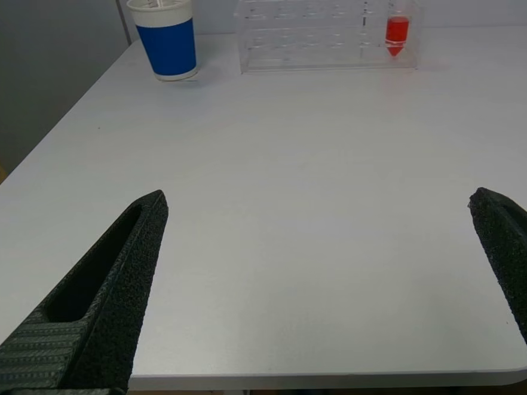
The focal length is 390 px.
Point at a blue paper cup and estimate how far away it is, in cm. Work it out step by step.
Position in the image: (160, 36)
Opposite edges: (142, 41), (193, 36)
Size in the image = sqrt((193 - 142)^2 + (41 - 36)^2) = 51 px
Physical size ≈ 6.3 cm
Depth = focal length * physical size / size in the image = 390 * 6.3 / 51 = 48.2 cm
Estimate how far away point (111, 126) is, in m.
0.425
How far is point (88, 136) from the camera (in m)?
0.411
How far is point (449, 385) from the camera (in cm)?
21.4
